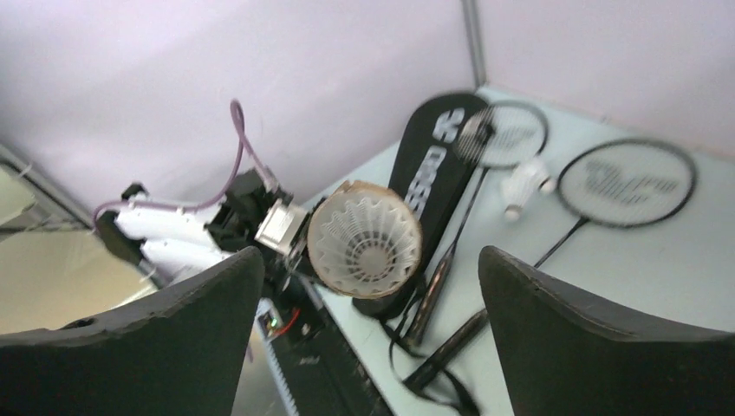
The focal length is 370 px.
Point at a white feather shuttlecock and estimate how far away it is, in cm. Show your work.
Position in the image: (363, 236)
Edges: (324, 202), (404, 282)
Size in the image = √((404 - 324)² + (282 - 202)²) = 113 px
Real size ≈ 6.6 cm
Depth = focal length × real size / size in the image = 370 × 6.6 / 113 = 21.6 cm
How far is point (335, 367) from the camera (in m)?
0.605
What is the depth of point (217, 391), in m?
0.107
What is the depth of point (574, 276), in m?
0.583
